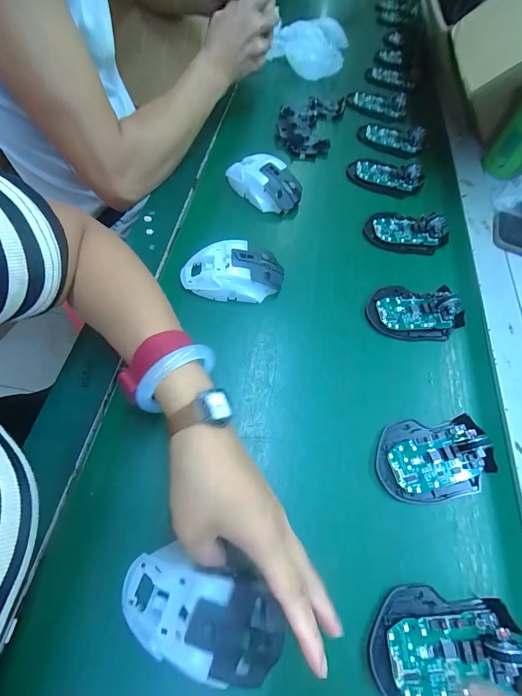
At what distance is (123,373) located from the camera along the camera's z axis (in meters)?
0.25

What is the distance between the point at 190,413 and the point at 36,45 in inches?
14.78

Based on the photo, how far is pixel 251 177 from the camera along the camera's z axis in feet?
1.40

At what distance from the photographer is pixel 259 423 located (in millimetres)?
310

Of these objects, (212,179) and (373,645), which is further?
(212,179)

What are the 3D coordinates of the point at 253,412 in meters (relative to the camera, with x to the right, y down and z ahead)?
(-0.007, 0.064, 0.314)

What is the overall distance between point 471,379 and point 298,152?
41.6cm

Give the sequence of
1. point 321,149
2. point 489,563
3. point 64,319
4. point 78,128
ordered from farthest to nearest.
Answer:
point 64,319 → point 321,149 → point 78,128 → point 489,563

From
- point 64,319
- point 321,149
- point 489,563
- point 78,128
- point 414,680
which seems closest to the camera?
point 414,680

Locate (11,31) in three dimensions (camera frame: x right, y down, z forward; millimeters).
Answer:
(-233, -295, 297)

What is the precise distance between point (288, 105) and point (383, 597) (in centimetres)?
69.5

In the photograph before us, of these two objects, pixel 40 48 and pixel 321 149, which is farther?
pixel 321 149

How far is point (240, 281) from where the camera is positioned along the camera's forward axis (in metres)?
0.35

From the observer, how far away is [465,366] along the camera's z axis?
1.188 feet

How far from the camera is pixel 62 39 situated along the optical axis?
0.31 metres

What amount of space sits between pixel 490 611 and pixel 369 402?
0.18 meters

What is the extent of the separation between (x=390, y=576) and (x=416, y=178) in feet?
1.70

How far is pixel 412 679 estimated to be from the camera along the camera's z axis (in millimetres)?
228

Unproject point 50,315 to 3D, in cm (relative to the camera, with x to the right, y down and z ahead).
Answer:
(-68.6, -10.6, 104.1)

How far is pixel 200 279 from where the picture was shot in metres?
0.35

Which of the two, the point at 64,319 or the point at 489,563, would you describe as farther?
the point at 64,319

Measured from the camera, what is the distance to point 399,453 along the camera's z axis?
30.3 cm

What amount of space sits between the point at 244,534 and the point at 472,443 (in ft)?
0.76
